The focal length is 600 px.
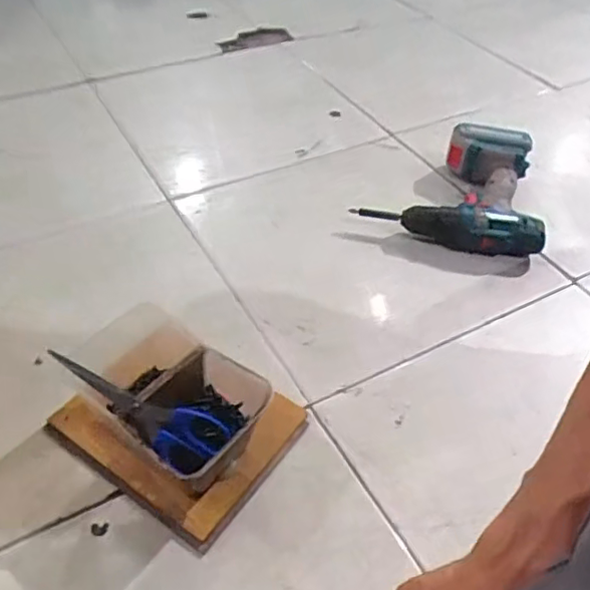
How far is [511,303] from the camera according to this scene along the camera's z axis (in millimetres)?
729

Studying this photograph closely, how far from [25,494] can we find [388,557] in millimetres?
327

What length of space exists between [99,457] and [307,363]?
0.230 metres

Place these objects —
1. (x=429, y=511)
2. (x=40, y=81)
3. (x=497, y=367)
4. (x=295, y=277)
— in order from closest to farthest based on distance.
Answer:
(x=429, y=511)
(x=497, y=367)
(x=295, y=277)
(x=40, y=81)

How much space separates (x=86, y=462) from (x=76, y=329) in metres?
0.170

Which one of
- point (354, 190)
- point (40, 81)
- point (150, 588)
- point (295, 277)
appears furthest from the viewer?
point (40, 81)

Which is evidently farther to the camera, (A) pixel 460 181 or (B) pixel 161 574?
(A) pixel 460 181

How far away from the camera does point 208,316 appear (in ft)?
2.194

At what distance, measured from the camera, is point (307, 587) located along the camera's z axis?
494 mm

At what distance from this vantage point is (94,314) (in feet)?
2.202

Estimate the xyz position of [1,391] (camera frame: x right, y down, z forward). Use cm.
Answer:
(-30.5, 10.0, 61.9)

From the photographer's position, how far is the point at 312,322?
693 mm

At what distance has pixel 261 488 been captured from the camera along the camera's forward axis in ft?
1.808

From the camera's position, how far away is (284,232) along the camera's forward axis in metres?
0.809

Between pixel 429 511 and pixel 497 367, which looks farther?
pixel 497 367

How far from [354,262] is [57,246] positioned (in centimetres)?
37.0

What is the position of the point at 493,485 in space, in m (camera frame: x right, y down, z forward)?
(0.188, 0.180, 0.564)

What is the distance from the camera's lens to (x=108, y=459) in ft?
1.822

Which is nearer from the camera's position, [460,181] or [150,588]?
[150,588]

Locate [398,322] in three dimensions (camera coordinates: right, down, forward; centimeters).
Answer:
(12.1, 3.2, 69.7)

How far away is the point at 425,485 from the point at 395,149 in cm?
55.6

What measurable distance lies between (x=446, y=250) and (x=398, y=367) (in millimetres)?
206

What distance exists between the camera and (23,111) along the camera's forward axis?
93.7 cm
